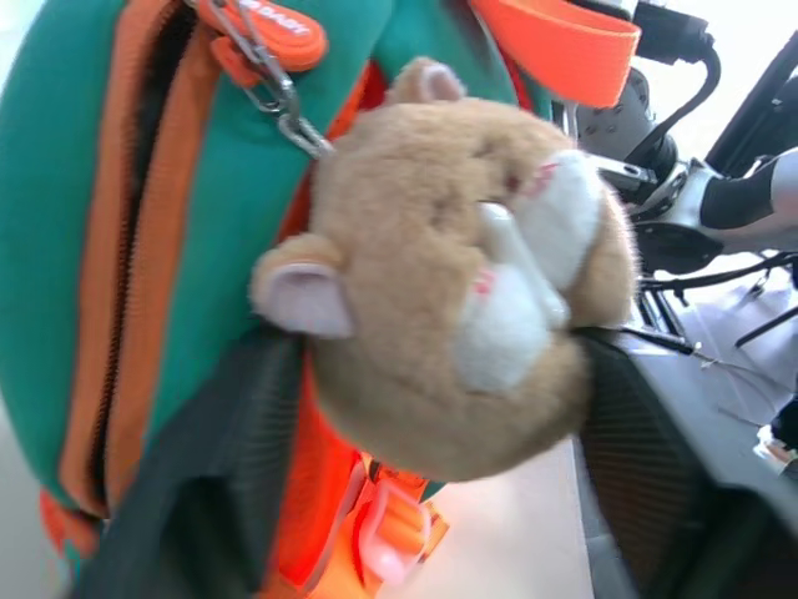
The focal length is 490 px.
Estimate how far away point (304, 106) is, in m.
0.089
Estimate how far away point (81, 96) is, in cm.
8.7
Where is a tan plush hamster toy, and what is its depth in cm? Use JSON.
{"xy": [466, 240], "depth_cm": 8.1}
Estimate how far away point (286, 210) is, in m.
0.087
